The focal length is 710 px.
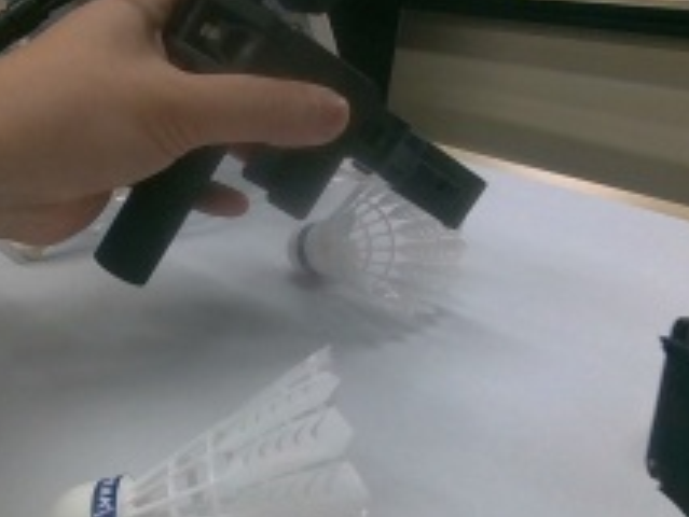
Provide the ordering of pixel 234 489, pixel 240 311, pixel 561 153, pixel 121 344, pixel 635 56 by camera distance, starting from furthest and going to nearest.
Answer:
pixel 561 153
pixel 635 56
pixel 240 311
pixel 121 344
pixel 234 489

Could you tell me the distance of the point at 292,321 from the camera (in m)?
0.295

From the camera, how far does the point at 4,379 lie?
0.778 ft

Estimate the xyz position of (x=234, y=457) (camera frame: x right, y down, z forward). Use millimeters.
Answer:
(-24, 43, 148)

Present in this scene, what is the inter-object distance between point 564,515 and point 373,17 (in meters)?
1.181

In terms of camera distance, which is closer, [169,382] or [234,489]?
[234,489]

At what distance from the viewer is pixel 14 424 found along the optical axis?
8.48 inches

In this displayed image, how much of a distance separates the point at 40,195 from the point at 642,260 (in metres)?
0.303

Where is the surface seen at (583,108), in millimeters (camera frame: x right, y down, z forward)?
(445, -282, 1415)

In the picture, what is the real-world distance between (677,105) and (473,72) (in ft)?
1.313

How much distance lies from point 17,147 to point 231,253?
0.549ft

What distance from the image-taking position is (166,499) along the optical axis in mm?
151

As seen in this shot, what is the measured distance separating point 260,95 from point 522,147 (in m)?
1.358

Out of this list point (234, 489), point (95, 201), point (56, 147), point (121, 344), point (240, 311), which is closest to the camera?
point (234, 489)

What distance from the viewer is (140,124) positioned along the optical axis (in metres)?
0.209

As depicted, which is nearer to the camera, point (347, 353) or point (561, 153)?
point (347, 353)

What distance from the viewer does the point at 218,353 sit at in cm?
26.7

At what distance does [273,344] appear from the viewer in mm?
277

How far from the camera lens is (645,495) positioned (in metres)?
0.214

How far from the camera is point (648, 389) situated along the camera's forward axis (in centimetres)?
26.9

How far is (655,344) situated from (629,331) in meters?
0.012

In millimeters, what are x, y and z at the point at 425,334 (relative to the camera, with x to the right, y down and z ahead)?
(32, 32, 294)
